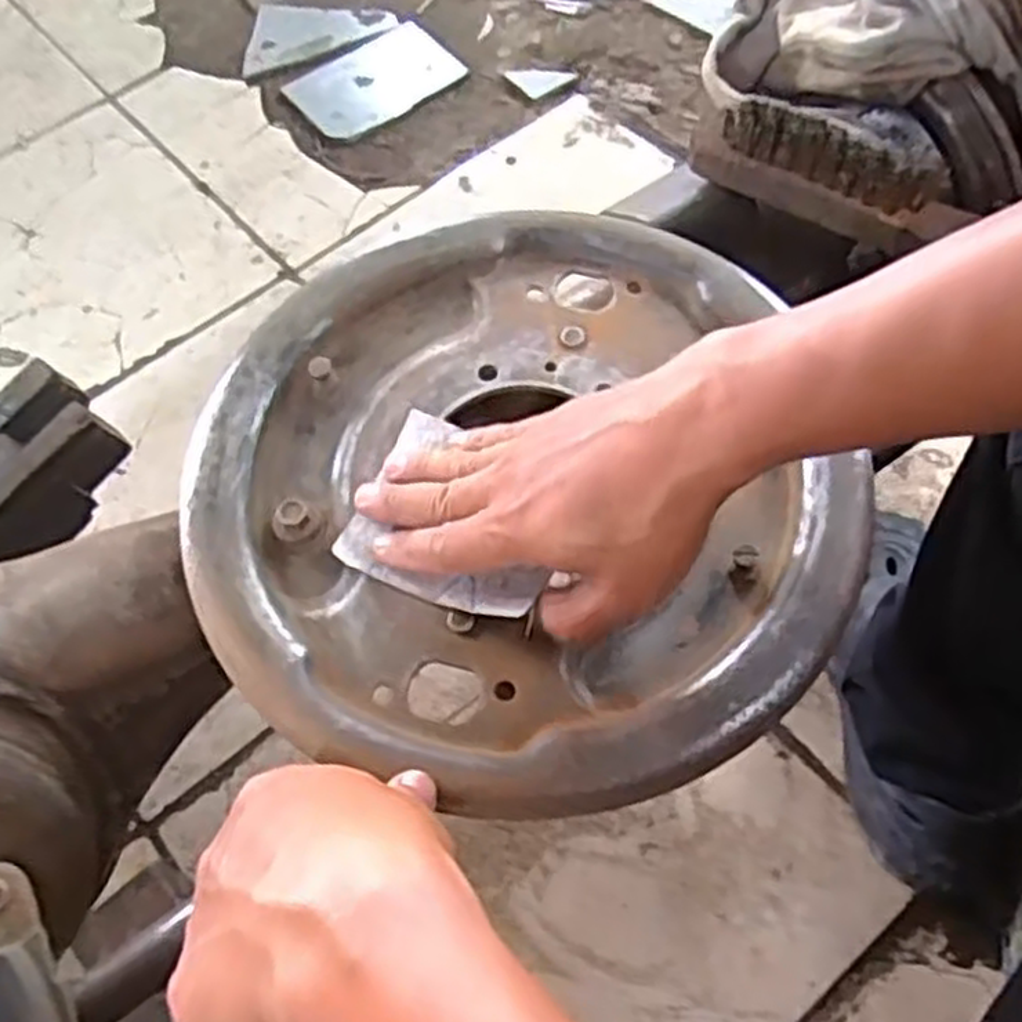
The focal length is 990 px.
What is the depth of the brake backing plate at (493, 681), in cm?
44.4
